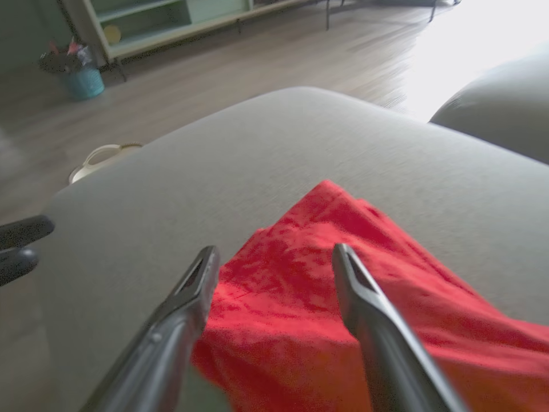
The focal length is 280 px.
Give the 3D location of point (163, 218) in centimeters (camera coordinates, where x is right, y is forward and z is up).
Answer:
(-11.6, 29.4, -1.3)

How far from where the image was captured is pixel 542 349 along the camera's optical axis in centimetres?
11.2

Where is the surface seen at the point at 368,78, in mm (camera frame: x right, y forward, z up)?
(467, 1460, 636)

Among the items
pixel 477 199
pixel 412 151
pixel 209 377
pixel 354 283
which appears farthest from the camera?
pixel 412 151

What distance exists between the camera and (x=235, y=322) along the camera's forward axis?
149 mm

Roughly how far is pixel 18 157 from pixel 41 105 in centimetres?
61.6

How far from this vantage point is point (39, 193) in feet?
3.556

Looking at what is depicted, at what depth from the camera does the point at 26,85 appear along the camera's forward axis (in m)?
2.045

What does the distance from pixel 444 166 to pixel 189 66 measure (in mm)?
1922

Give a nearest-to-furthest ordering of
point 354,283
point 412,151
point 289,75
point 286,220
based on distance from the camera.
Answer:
point 354,283 → point 286,220 → point 412,151 → point 289,75

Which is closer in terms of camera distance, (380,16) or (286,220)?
(286,220)

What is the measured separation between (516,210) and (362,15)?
2.588m

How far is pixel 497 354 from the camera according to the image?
11.4cm

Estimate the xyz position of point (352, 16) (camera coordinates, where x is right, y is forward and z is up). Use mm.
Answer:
(605, 2283, 1468)

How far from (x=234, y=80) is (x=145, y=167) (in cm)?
139.7

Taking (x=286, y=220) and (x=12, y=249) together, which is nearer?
(x=12, y=249)

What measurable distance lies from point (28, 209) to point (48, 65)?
3.072 ft

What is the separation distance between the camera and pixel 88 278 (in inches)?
10.28

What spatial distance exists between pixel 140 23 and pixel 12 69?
1.369 meters

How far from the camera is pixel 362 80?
1.446m

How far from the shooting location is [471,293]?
0.164 meters

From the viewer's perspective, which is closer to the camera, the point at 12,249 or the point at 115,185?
the point at 12,249

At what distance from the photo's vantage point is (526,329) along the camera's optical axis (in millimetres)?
121
